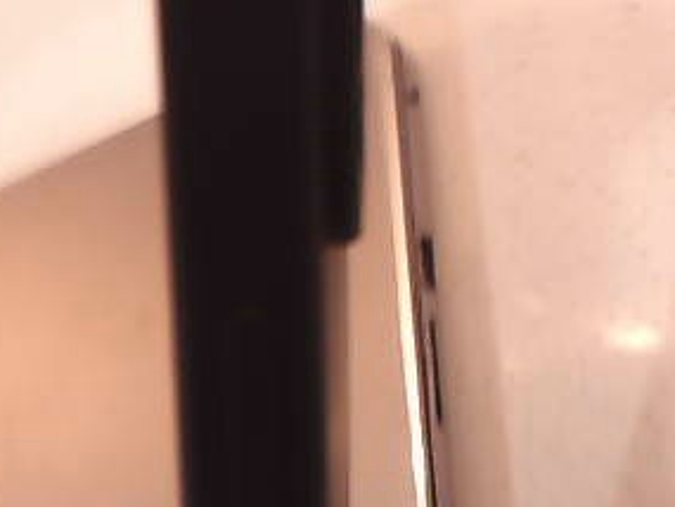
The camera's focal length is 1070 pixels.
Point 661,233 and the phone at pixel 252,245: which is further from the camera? Point 661,233.
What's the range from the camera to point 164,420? About 273 mm.
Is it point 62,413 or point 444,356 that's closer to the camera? Point 444,356.
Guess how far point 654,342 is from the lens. About 223 mm.
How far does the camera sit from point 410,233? About 249 mm.
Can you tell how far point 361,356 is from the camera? About 242 mm.
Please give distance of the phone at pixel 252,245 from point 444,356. About 192 mm.
